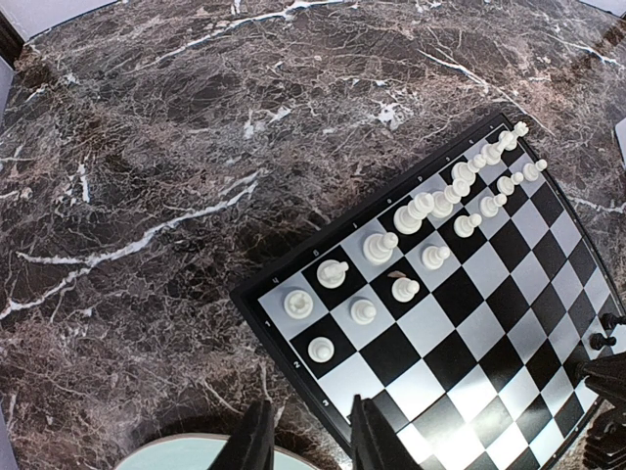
What's the range from the camera to pixel (226, 123)?
Answer: Around 10.1 inches.
is pixel (363, 97) behind pixel (431, 293) depth-wise
Return a boolean.
Answer: True
Distance of pixel (262, 246) from the lens?
Answer: Around 9.3 inches.
Give me the range from the camera to pixel (562, 439).
Answer: Around 7.4 inches.
What distance separates pixel (248, 454) from the camera?
Answer: Around 2.6 inches.
How far are pixel (226, 123) and pixel (562, 439) from each other?
Answer: Around 15.4 inches.
how far away is pixel (363, 97) from pixel (417, 135)
Answer: Around 2.2 inches.
From this vantage point, how far off is pixel (417, 135)?
Answer: Around 10.3 inches.
